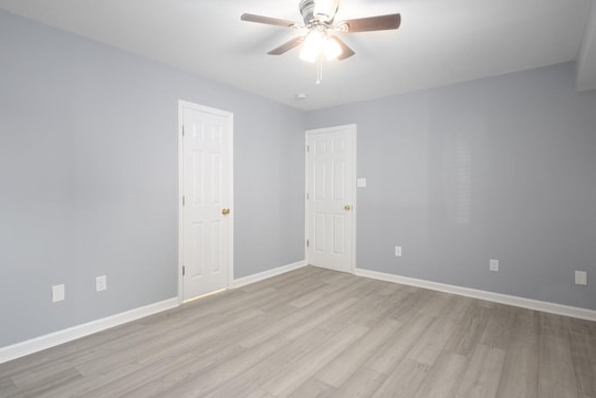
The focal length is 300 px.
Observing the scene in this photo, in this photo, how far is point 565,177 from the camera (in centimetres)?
317

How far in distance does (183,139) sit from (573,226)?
13.7 feet

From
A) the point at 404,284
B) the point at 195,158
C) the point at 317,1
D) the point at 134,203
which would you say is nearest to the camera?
the point at 317,1

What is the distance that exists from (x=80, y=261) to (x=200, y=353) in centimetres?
131

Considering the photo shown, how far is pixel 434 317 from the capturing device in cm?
309

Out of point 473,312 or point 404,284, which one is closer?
point 473,312

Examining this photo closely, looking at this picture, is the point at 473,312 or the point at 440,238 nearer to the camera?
the point at 473,312

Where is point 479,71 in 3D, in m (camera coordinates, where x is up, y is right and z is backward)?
(1.42, 2.00, -3.37)

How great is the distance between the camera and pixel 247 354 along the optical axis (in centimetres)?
235

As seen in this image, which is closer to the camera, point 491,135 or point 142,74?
point 142,74

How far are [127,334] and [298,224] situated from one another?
288cm

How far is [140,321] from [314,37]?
2947 mm

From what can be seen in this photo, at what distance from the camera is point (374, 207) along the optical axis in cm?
442

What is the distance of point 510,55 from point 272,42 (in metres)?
2.31

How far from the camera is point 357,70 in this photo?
3308 millimetres

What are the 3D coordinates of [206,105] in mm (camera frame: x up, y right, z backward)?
(1121, -1104, -3525)

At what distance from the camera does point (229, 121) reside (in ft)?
12.5

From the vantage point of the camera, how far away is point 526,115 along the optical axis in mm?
3342

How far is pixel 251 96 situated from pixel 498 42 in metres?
2.80

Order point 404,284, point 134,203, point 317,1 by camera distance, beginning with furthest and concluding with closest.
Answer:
point 404,284
point 134,203
point 317,1

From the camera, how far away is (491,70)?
334 cm

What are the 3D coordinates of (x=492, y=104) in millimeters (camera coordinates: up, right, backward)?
(1093, 2230, -3523)

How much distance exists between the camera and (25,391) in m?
1.85
